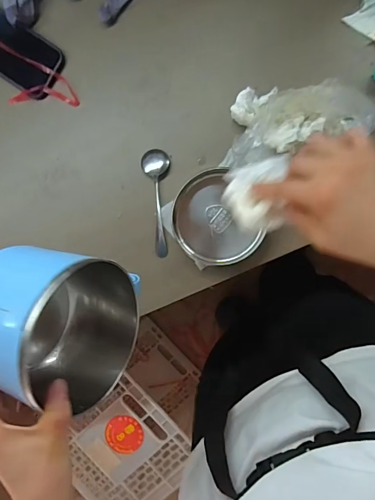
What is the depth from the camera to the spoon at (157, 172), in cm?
55.6
